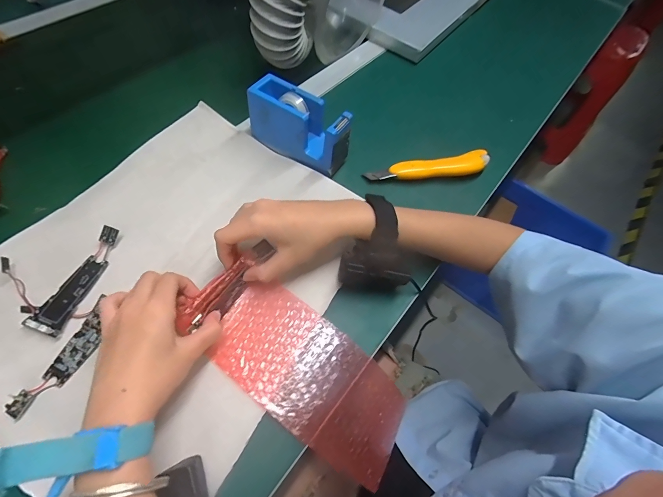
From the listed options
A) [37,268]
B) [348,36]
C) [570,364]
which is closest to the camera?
[570,364]

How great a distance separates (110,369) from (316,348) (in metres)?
0.165

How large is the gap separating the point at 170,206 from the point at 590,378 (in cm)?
44.3

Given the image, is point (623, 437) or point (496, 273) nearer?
point (623, 437)

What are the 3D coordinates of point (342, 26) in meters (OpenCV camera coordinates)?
(0.019, -0.383, 0.551)

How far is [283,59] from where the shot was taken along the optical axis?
0.449 metres

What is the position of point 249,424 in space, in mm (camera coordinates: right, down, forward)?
(-73, 156, 283)

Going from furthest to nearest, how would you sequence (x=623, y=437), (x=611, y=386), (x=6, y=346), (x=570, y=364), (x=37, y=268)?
1. (x=37, y=268)
2. (x=6, y=346)
3. (x=570, y=364)
4. (x=611, y=386)
5. (x=623, y=437)

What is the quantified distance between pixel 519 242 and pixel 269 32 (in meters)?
0.394

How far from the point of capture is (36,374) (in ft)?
0.955

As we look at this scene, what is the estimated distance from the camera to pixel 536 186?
1.645m

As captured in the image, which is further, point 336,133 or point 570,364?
point 336,133

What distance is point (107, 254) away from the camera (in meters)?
0.344

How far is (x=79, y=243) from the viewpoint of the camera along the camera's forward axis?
0.342 meters

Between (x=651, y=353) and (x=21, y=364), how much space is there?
504mm

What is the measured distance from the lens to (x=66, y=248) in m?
0.337

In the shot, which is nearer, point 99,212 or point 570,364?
point 570,364

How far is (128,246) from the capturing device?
35.3 centimetres

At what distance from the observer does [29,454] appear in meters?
0.178

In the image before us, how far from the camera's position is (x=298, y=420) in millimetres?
284

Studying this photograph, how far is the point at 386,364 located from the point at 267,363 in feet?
1.018

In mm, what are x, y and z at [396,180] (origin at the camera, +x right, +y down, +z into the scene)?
(90, -93, 440)

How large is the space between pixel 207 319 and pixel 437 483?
1.081 ft
